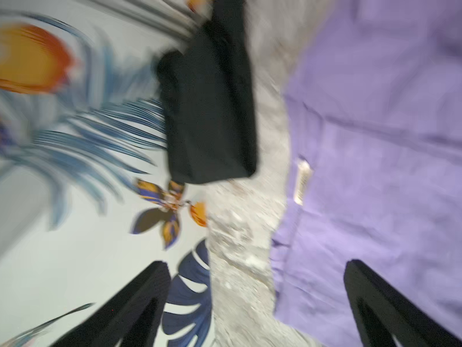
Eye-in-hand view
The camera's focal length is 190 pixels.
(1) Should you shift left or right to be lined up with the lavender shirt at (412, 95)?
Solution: right
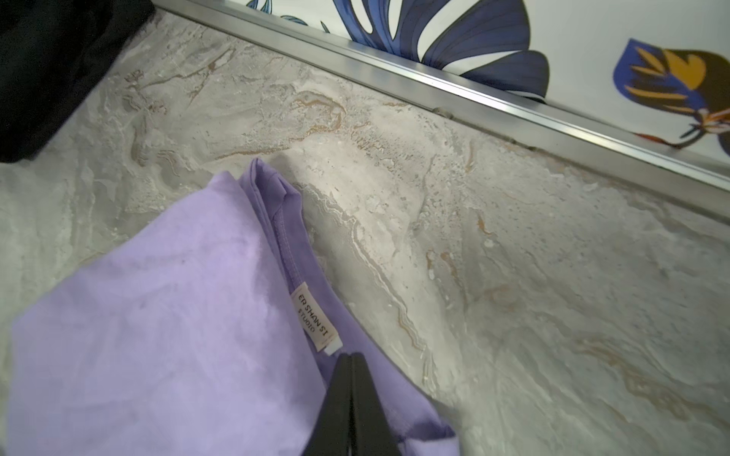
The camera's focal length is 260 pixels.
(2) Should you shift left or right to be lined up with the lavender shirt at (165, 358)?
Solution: left
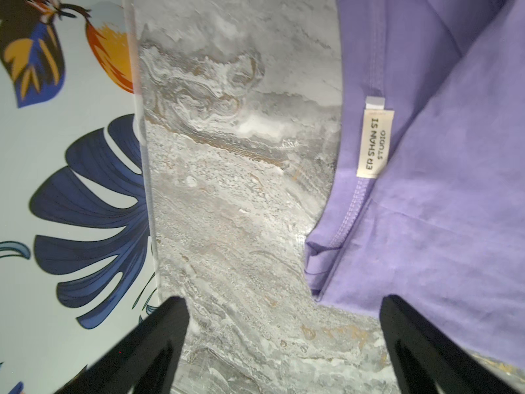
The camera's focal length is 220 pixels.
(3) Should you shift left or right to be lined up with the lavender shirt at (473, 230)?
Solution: right
